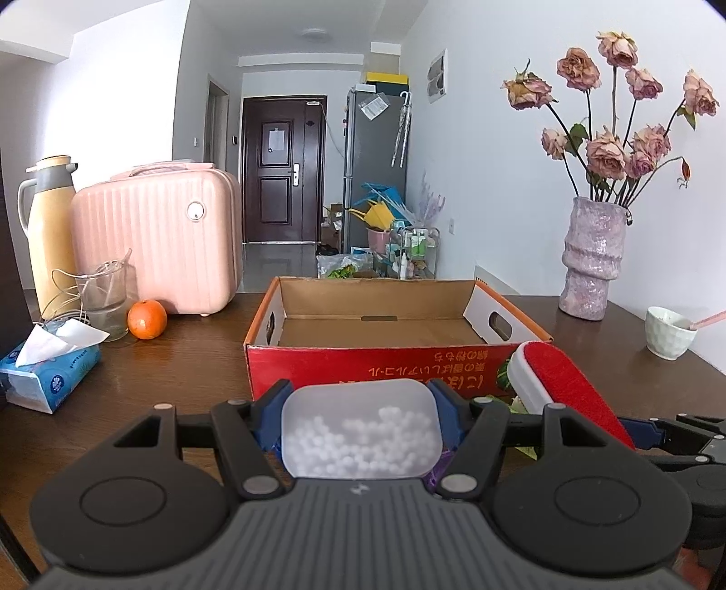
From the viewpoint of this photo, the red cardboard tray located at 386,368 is 0.32 m away.
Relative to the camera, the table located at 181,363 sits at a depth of 0.39 m.
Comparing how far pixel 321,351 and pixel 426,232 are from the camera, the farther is pixel 426,232.
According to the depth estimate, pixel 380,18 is 2.35 m from the camera.
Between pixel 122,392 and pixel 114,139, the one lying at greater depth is pixel 114,139.
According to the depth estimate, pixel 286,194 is 4.51 m from the camera.
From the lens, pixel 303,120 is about 4.16 m away.
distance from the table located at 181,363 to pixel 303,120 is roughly 4.61 m
